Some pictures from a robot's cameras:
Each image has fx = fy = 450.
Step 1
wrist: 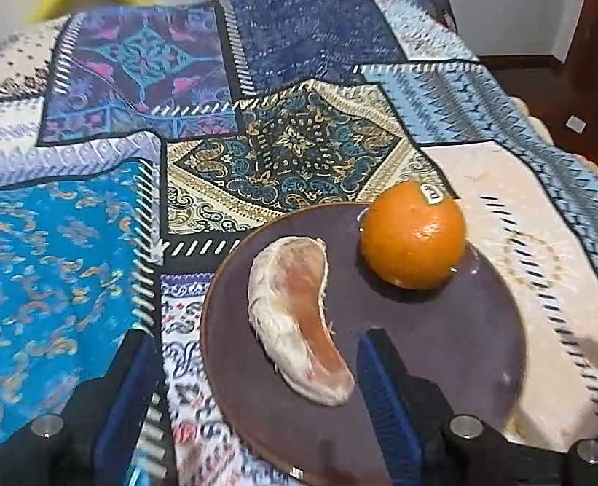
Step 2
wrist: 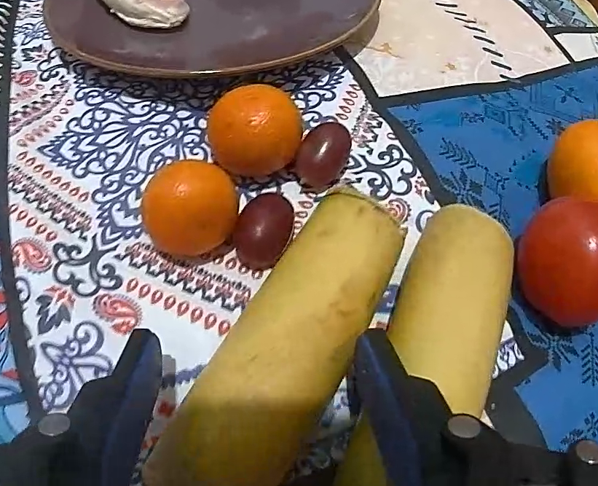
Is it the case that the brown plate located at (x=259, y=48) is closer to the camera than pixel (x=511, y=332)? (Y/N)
N.
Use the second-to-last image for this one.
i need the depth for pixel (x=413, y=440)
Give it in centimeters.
7.3 centimeters.
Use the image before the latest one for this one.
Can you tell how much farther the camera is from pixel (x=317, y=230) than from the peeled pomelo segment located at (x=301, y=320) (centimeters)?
5.4 centimeters.
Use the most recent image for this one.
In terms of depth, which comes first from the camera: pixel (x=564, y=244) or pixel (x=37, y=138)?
Pixel (x=564, y=244).
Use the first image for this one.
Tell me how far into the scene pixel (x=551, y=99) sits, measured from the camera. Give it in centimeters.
170.1 centimeters.
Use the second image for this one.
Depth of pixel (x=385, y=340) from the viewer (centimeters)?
10.7 centimeters.
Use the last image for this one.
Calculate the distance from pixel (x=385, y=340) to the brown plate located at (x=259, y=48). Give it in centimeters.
15.6 centimeters.
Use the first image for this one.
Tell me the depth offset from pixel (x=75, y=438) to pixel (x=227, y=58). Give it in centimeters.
40.6 centimeters.
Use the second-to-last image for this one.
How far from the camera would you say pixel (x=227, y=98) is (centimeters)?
43.3 centimeters.
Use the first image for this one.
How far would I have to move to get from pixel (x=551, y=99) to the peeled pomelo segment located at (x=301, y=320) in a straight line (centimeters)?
196.6 centimeters.
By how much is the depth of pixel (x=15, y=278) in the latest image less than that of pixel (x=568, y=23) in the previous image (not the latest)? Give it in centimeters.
155.7 centimeters.
